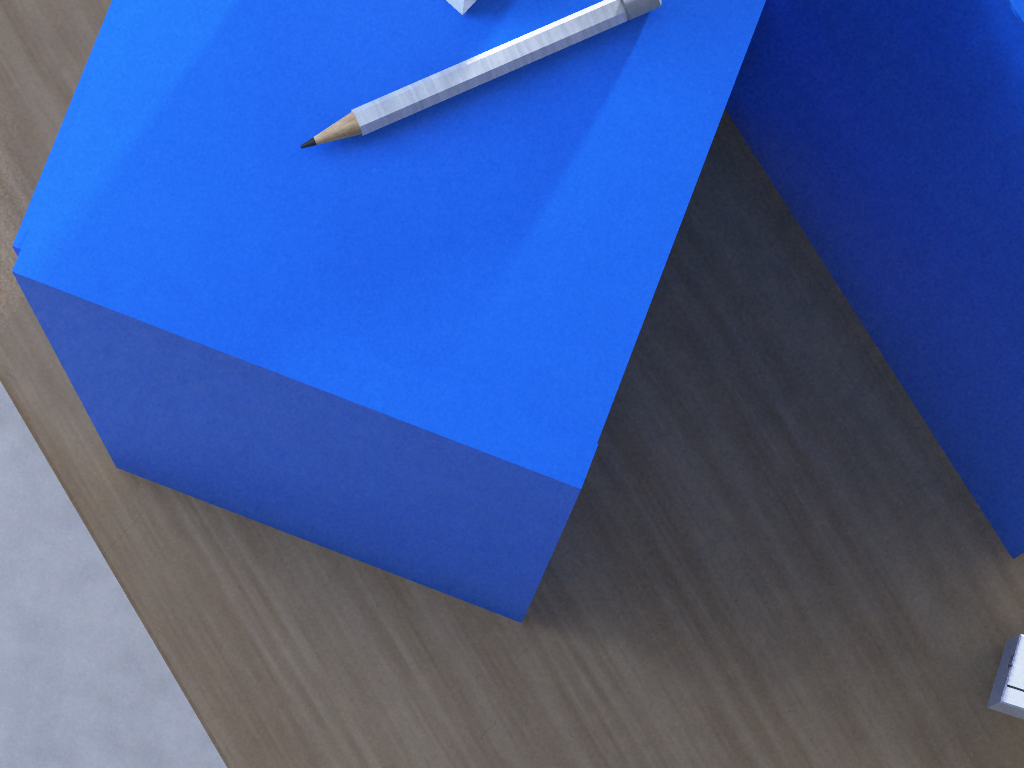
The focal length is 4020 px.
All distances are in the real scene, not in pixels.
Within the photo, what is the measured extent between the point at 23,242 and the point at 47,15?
0.644m

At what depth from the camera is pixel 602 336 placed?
1479 millimetres

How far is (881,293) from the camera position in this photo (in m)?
2.004

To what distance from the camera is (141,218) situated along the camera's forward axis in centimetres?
148.0

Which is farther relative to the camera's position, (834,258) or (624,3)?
(834,258)

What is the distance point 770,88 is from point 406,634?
340 mm

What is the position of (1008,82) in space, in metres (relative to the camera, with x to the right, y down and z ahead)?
(0.193, -0.117, 1.564)

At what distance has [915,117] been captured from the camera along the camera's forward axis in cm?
173.4

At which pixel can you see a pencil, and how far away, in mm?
(483, 68), 1482 mm

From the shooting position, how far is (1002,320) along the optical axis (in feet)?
5.899

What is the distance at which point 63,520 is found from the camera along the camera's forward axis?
2.968 meters

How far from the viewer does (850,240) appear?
6.564 ft

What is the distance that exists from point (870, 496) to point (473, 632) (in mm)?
217

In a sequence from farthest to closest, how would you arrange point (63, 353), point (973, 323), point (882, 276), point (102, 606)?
point (102, 606), point (882, 276), point (973, 323), point (63, 353)

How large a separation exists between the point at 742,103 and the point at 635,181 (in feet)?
1.888

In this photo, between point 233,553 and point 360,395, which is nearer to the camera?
point 360,395

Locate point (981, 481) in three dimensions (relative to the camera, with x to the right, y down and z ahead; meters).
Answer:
(0.238, 0.049, 2.038)

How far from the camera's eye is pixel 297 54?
1490 millimetres
